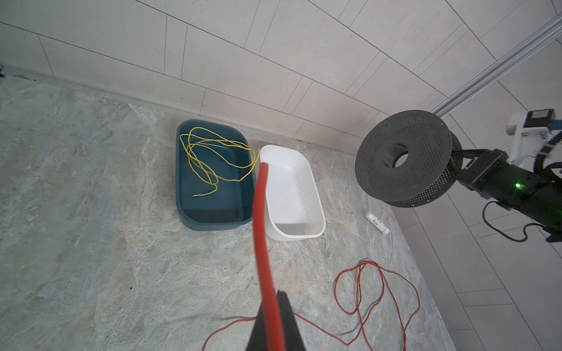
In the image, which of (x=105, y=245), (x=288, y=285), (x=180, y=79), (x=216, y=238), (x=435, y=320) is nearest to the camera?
(x=105, y=245)

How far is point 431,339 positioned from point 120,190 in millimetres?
883

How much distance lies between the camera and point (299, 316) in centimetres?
42.2

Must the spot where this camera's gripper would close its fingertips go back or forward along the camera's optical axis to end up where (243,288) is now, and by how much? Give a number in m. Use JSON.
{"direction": "forward", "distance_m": 0.302}

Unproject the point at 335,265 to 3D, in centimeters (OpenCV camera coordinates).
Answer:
(17.3, 20.0, 53.1)

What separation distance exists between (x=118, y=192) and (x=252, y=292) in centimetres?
31.8

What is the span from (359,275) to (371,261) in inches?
2.57

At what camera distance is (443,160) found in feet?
1.233

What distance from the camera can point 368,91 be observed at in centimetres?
62.0

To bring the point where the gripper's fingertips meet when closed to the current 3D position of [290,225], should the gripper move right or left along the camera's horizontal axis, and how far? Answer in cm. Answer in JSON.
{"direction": "right", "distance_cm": 5.0}

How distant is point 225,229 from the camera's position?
1.362 ft

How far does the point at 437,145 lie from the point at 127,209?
0.607m

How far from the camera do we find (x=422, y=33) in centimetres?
49.7

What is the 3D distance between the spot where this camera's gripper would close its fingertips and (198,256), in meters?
0.332

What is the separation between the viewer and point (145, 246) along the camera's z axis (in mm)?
353

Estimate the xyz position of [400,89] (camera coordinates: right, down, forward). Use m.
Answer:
(0.418, -0.295, 0.634)

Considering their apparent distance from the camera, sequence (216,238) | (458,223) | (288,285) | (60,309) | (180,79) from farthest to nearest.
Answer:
(458,223), (180,79), (288,285), (216,238), (60,309)

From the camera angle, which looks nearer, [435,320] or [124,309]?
[124,309]

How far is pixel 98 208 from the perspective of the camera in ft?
1.134

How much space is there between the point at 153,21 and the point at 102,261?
0.423 m

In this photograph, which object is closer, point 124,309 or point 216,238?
point 124,309

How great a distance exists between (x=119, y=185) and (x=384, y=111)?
814 millimetres

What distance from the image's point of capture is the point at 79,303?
0.283 metres

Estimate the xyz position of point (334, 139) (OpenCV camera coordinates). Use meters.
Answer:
(0.252, -0.179, 0.790)

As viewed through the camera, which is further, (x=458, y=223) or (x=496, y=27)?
(x=458, y=223)

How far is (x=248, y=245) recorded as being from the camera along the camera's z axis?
0.442 metres

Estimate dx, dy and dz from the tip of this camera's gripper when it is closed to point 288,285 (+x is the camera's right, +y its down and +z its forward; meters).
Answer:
(0.039, 0.157, 0.349)
